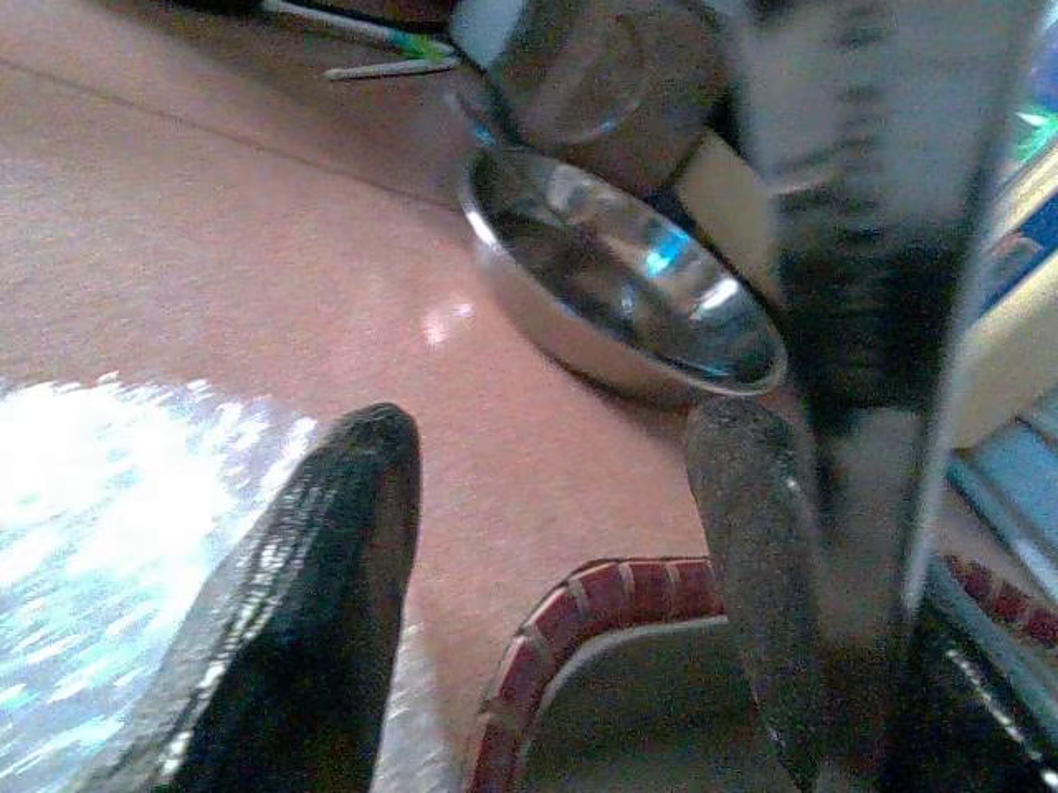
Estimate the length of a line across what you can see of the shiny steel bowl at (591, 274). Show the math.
Real span ≈ 14.5 cm
Opposite edges: (463, 184), (758, 392)
Apparent span = √((758 − 463)² + (392 − 184)²) = 361 px
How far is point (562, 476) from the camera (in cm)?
21.7
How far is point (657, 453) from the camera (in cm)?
25.2
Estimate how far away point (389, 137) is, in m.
0.33
